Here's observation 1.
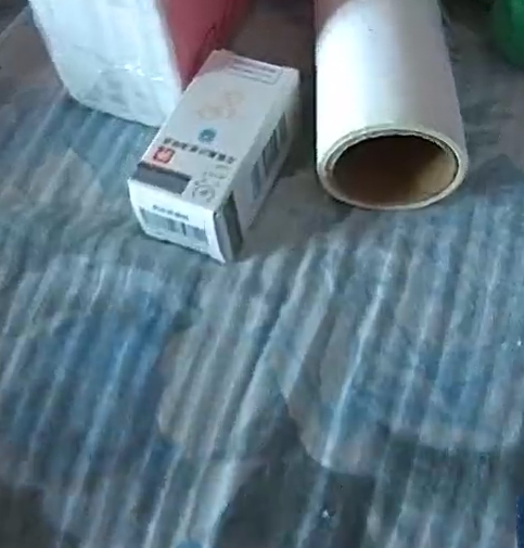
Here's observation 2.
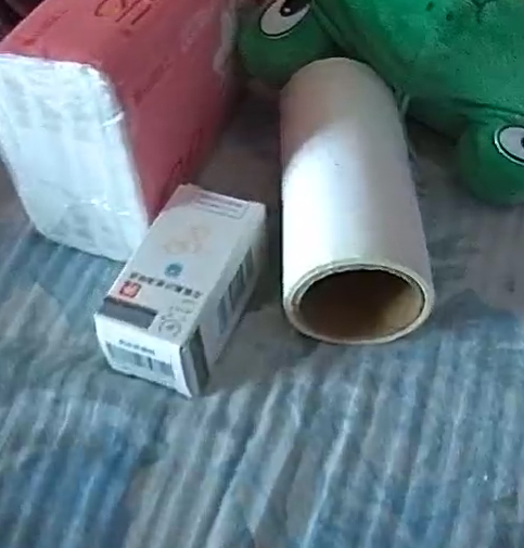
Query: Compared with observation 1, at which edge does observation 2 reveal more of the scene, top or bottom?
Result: top
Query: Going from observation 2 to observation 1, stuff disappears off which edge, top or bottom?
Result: top
